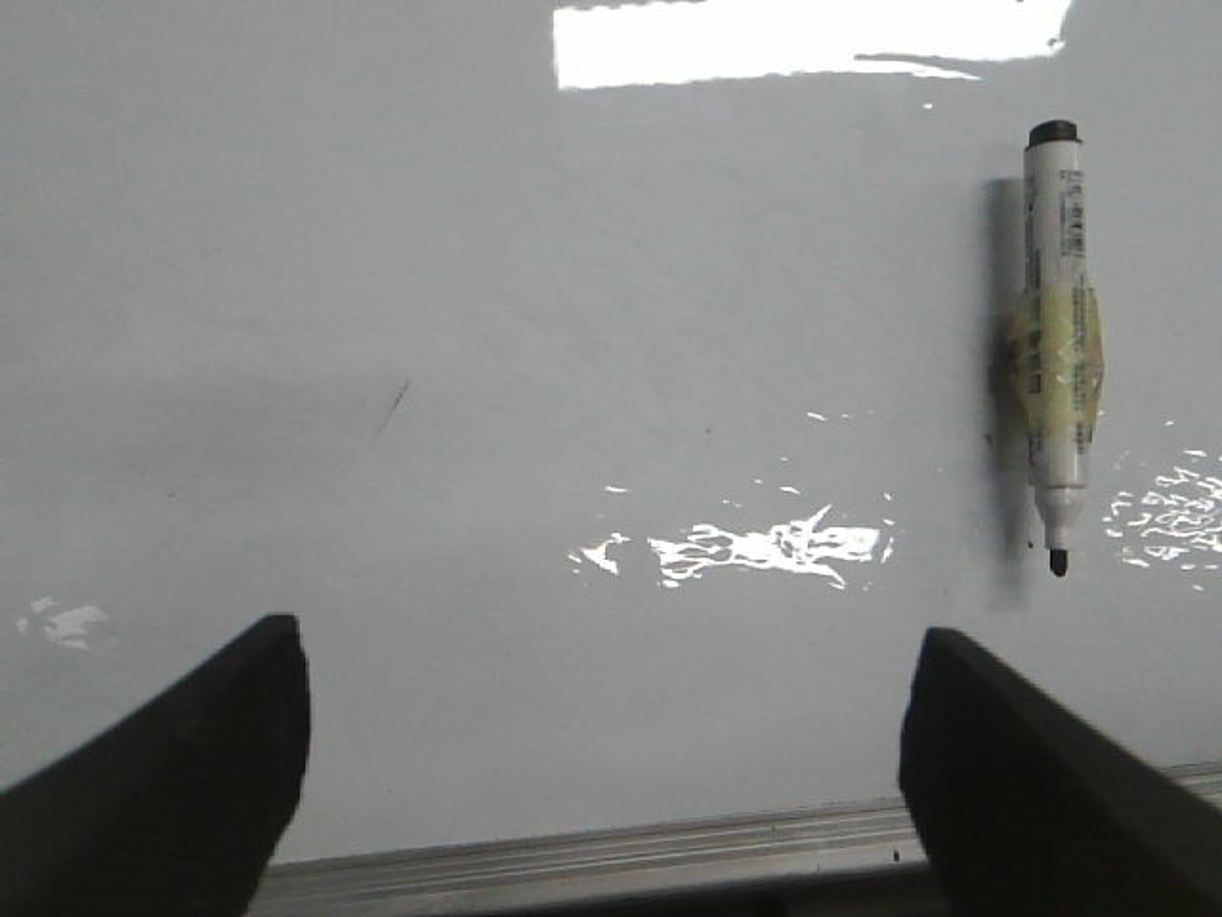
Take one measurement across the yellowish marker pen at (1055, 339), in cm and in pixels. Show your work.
True size ≈ 12.3 cm
Endpoints: (1044, 123), (1067, 550)
Size in the image = sqrt((1067 - 1044)^2 + (550 - 123)^2) = 428 px
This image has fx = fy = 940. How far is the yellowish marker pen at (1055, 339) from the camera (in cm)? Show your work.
Distance = focal length * true size / size in the image = 940 * 12.3 / 428 = 27.0 cm
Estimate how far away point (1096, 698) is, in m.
0.284
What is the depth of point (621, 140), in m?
0.289
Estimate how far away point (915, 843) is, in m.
0.274
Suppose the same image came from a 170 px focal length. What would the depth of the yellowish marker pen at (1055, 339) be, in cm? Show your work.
Distance = focal length * true size / size in the image = 170 * 12.3 / 428 = 4.9 cm
